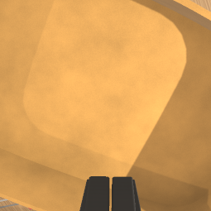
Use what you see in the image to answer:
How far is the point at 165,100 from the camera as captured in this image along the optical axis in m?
0.232

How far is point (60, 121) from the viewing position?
0.242 m

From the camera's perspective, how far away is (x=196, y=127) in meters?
0.242

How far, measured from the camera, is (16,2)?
7.84 inches

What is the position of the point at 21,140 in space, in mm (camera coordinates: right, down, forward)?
(-89, 36, 252)

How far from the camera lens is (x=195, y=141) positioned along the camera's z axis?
24.8 centimetres

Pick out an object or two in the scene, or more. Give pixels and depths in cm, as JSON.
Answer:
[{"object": "bin", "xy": [104, 96], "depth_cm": 23.2}]

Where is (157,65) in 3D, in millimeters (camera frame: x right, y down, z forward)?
(47, -36, 219)

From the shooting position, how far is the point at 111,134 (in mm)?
247

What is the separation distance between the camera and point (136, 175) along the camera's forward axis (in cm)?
26.6

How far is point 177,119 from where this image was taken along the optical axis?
239 mm
